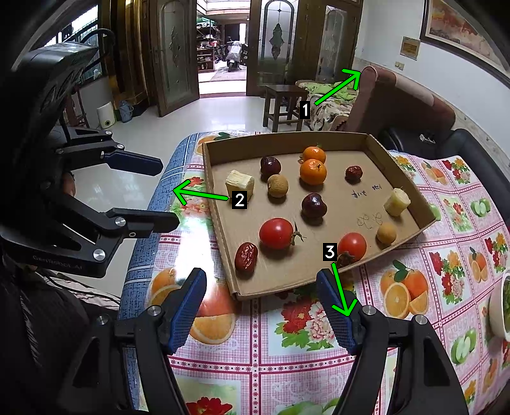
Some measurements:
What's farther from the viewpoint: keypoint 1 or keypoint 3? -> keypoint 1
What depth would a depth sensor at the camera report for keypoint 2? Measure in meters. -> 0.243
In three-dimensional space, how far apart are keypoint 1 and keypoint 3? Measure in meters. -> 3.522
